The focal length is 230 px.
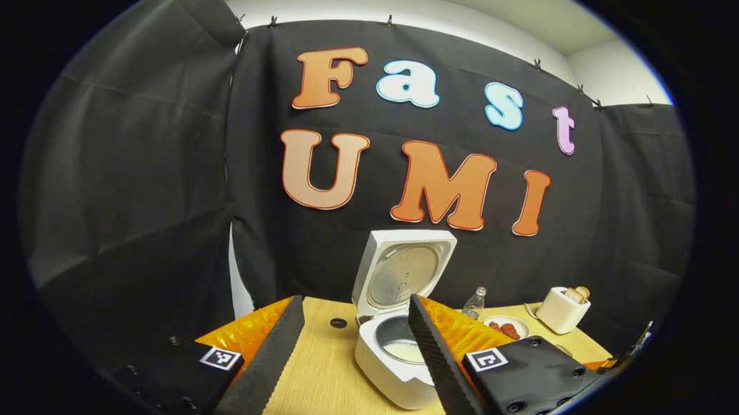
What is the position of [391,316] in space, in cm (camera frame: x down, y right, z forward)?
(30.0, 5.7, 49.2)

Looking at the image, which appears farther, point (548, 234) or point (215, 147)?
point (548, 234)

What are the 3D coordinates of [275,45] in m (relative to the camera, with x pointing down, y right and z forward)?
(-0.797, -0.385, 0.668)

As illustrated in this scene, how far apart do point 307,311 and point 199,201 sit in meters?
0.559

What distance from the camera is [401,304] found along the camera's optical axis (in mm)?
518

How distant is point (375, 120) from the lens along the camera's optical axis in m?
0.717

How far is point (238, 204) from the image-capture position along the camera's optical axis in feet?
2.647

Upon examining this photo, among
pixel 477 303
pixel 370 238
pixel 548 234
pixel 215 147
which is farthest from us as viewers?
pixel 548 234

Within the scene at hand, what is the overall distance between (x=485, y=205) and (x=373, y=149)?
0.463 metres

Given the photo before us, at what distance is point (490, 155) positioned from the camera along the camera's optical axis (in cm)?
72.1

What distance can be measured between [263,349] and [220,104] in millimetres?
930

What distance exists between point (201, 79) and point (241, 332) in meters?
0.855

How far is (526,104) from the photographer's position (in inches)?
27.08

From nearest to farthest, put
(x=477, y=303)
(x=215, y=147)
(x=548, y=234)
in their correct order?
(x=477, y=303) < (x=215, y=147) < (x=548, y=234)

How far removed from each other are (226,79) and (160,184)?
1.926ft

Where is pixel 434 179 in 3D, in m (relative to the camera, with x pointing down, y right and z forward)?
(-0.107, 0.220, 0.731)

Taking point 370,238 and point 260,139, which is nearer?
point 370,238

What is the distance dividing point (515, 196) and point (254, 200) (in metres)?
1.031

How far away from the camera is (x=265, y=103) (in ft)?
2.472

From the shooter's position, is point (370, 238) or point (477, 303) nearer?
point (370, 238)

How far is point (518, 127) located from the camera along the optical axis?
70.3 centimetres

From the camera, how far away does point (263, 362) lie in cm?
6.7

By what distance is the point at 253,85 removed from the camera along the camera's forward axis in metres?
0.717
